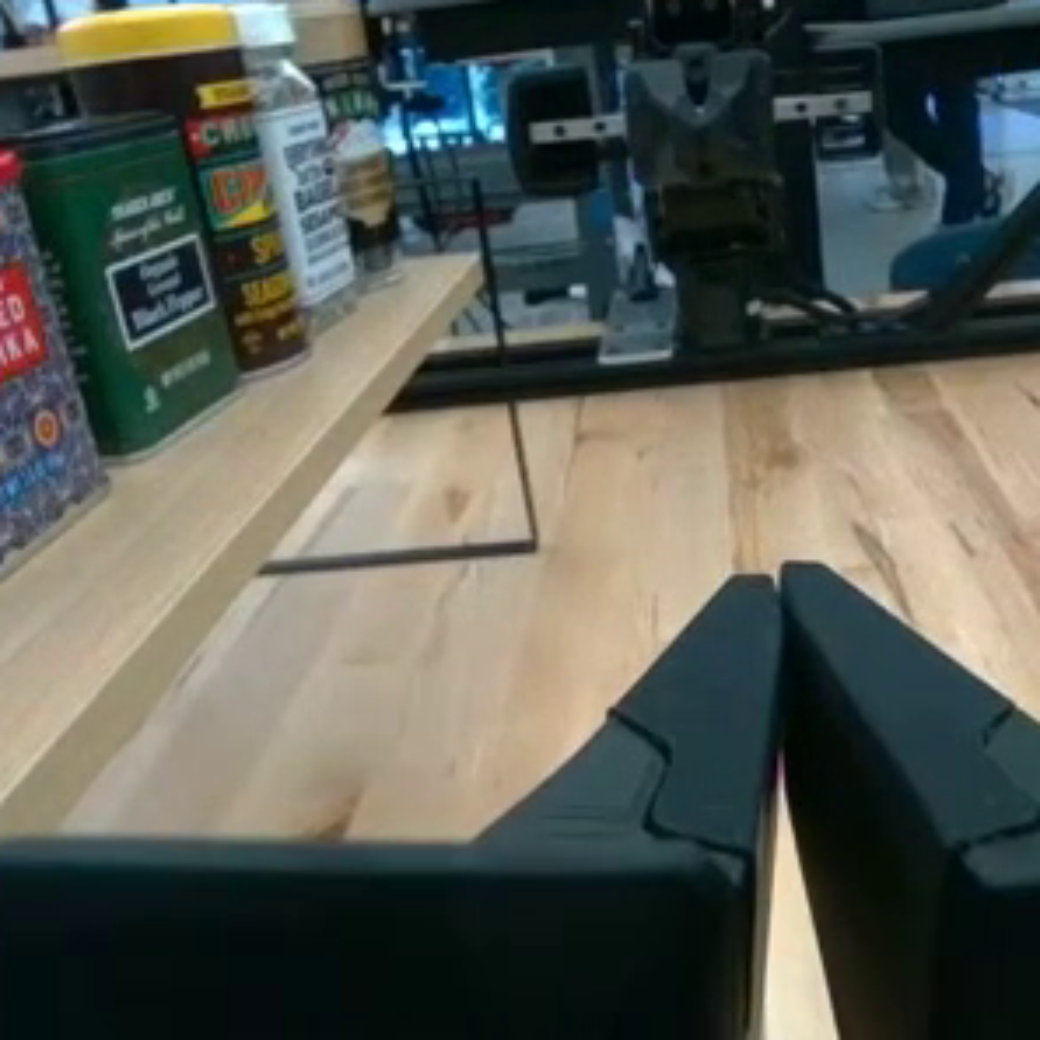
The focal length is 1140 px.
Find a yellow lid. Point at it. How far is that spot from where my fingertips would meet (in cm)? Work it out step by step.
Where the fingertips would meet: at (789, 619), depth ≈ 11.0 cm
Yellow lid: at (152, 29), depth ≈ 32.6 cm
Forward = object depth − fingertip depth = 32.6 − 11.0 = 21.6 cm
Right of the fingertips ≈ -16.4 cm
Down from the fingertips ≈ -13.2 cm
Straight-line distance = √(forward² + right² + down²) = √(21.6² + (-16.4)² + (-13.2)²) = 30.2 cm
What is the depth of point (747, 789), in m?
0.064
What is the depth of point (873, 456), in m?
0.585
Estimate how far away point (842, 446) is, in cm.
60.0
